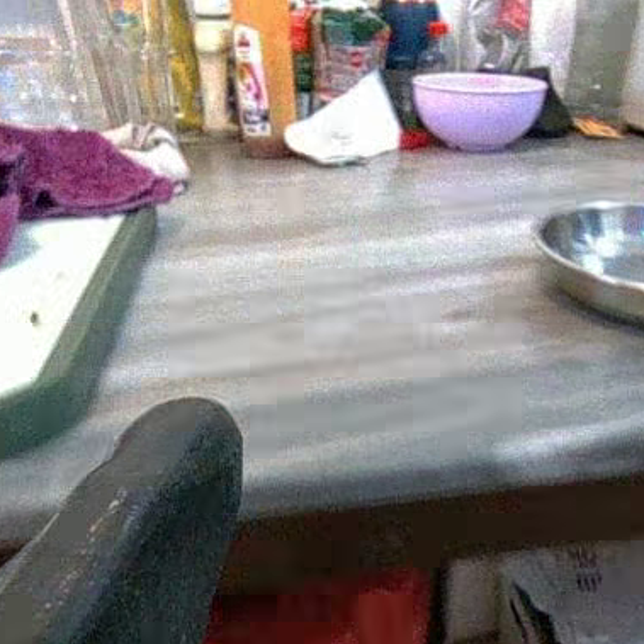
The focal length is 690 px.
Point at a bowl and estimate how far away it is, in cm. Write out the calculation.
Location: (474, 111)
Opposite edges: (418, 112), (539, 112)
Span in the image = 539 - 418 = 121 px
True span ≈ 12.1 cm
Distance from the camera = focal length · true span / span in the image = 690 · 12.1 / 121 = 69.0 cm
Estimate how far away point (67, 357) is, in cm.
26.2
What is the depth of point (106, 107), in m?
0.628
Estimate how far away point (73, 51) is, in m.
0.619
